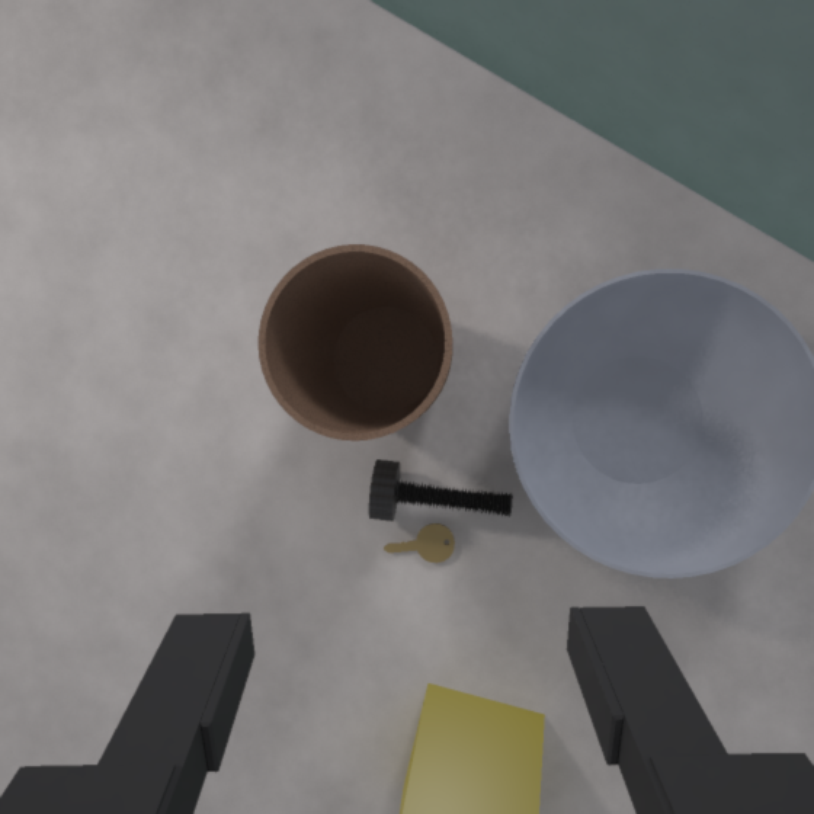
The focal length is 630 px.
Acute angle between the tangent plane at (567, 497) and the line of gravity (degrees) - 48°
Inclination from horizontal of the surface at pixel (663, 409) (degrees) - 0°
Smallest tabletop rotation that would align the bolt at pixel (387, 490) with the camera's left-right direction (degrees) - 6°
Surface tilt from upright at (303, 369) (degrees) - 3°
